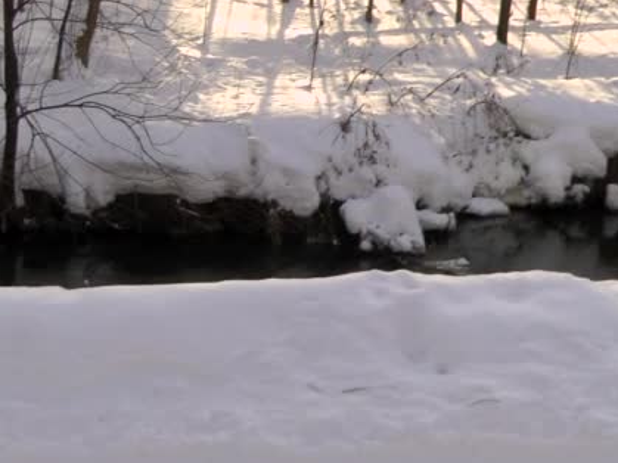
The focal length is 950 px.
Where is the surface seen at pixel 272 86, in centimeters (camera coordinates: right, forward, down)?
(-52, 1340, -205)

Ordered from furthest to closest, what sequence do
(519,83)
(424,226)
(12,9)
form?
1. (519,83)
2. (424,226)
3. (12,9)

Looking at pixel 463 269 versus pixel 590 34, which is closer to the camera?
pixel 463 269

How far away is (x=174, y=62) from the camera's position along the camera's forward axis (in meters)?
13.8

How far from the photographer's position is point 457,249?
10.9 metres

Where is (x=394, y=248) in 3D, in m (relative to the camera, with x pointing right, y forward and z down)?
(0.95, 10.59, 0.19)

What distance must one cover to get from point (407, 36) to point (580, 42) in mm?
2931

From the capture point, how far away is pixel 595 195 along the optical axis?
486 inches

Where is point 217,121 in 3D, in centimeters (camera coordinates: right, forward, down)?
(-111, 1149, -133)

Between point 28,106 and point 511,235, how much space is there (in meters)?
6.10

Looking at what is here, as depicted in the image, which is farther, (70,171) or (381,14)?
(381,14)

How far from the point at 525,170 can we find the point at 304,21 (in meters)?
6.50

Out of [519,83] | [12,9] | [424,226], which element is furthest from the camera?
[519,83]

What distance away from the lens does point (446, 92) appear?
13167 millimetres

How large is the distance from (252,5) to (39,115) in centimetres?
809

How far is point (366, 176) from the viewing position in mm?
11328

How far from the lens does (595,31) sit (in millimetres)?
17132

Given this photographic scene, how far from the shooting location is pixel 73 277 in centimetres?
966

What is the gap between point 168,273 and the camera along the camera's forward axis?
32.7 feet

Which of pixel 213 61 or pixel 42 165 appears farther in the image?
pixel 213 61

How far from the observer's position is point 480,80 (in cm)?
1355

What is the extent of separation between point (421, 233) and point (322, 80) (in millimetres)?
3823

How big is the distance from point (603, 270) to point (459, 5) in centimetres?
825
